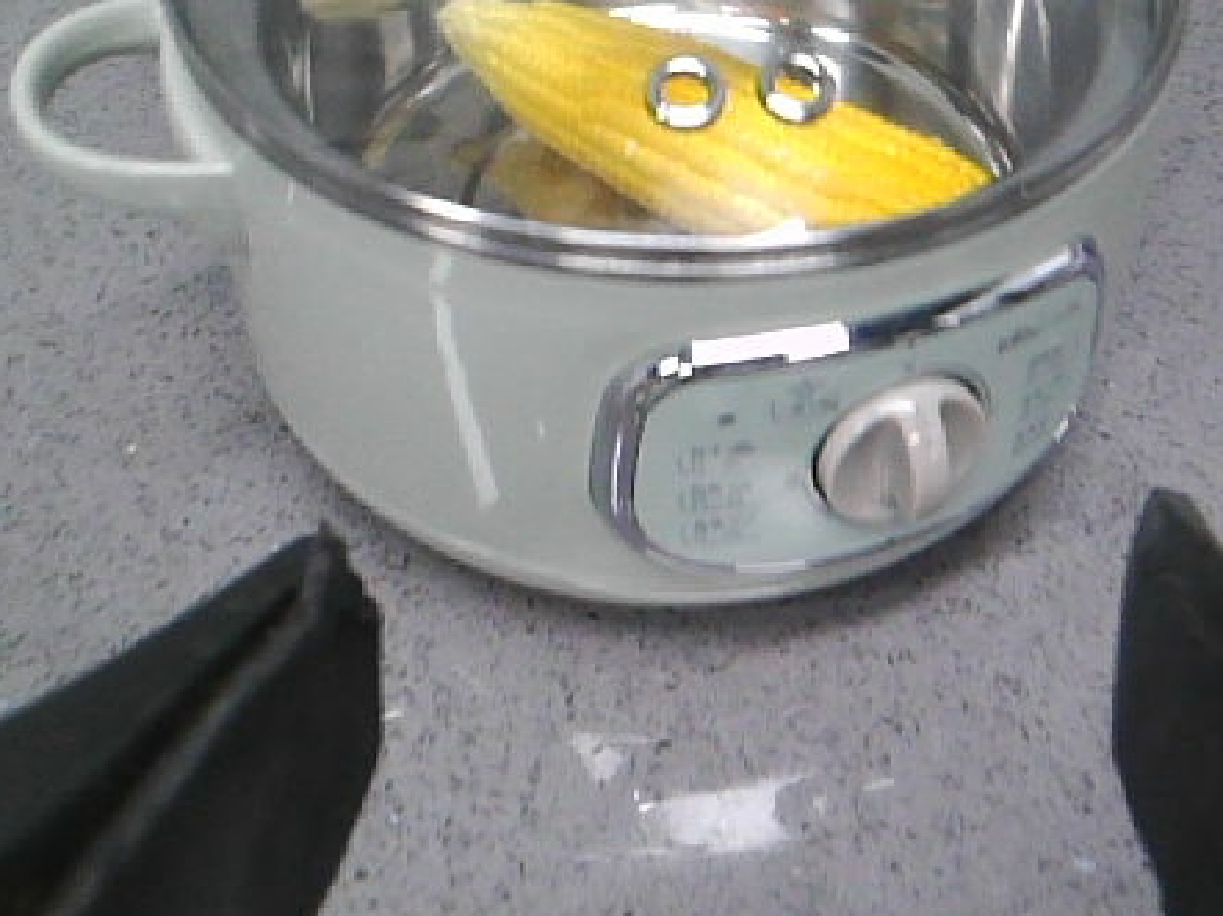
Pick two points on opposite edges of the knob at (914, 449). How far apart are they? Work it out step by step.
True span ≈ 3.8 cm
Endpoints: (826, 494), (987, 413)
Apparent span = √((987 − 826)² + (494 − 413)²) = 180 px
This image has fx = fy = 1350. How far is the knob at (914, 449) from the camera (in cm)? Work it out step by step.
Depth = focal length × true span / apparent span = 1350 × 3.8 / 180 = 28.5 cm
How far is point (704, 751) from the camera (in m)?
0.327
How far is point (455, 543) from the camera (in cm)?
32.2
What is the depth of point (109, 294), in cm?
41.9
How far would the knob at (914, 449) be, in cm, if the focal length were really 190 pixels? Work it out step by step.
Depth = focal length × true span / apparent span = 190 × 3.8 / 180 = 4.0 cm
